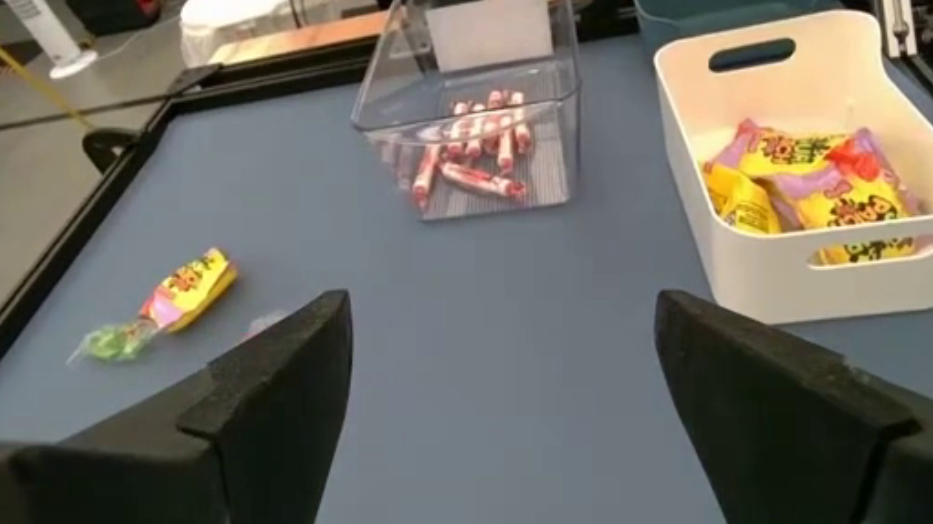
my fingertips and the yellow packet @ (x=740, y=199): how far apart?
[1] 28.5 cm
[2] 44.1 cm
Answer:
[1]
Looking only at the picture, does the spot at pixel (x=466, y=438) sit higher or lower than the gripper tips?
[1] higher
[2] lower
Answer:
[2]
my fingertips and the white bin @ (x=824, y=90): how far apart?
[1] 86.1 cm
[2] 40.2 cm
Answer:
[2]
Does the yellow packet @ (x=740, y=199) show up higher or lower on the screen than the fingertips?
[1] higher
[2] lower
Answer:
[1]
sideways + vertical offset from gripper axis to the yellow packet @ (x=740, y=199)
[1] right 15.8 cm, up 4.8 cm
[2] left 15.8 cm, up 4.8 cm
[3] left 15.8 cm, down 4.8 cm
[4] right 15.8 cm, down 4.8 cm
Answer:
[4]
